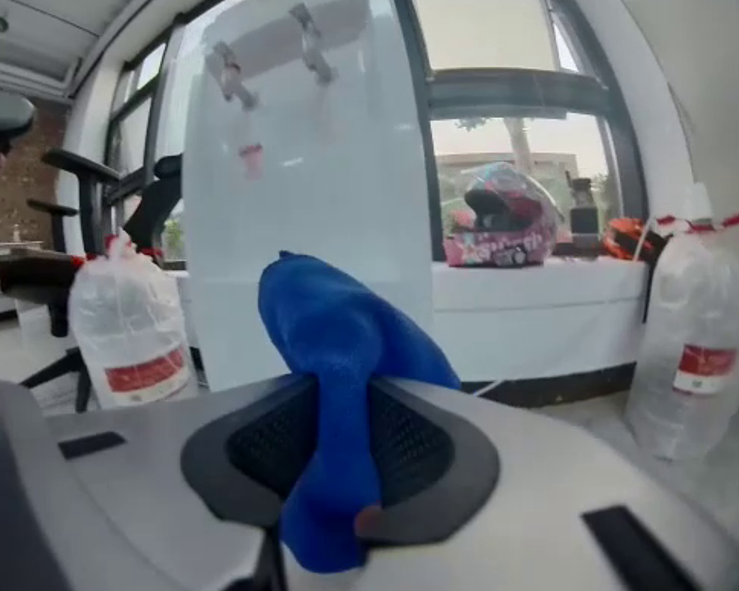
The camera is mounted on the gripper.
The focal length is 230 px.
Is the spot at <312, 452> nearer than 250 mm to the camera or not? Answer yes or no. Yes
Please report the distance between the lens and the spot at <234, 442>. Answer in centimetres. 5.8
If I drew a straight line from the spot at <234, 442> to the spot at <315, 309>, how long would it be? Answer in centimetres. 6.2
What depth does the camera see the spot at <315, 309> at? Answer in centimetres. 10.4
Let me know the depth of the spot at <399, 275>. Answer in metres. 0.204
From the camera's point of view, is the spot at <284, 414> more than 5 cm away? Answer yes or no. Yes
